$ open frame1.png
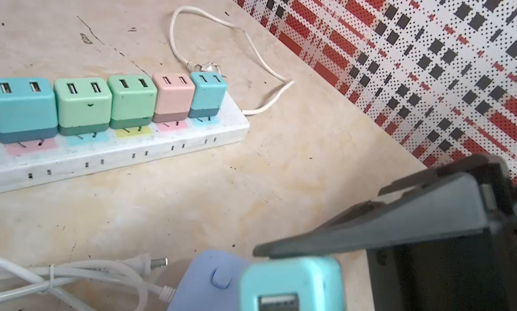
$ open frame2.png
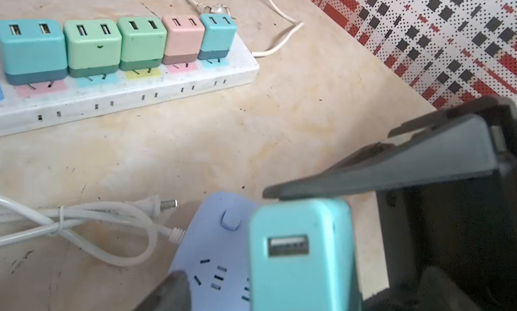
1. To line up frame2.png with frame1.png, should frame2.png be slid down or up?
Down
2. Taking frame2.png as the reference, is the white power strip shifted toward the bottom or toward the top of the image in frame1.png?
Toward the bottom
